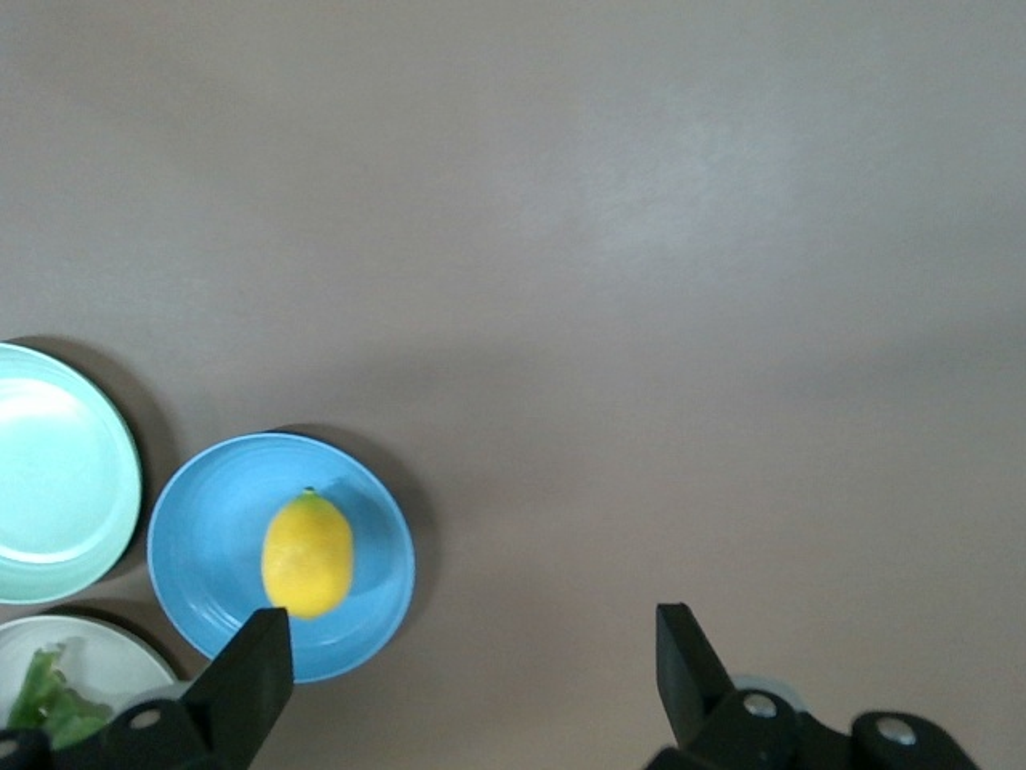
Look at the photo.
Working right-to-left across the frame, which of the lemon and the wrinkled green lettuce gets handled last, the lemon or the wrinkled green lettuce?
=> the wrinkled green lettuce
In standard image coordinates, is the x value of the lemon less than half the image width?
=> yes
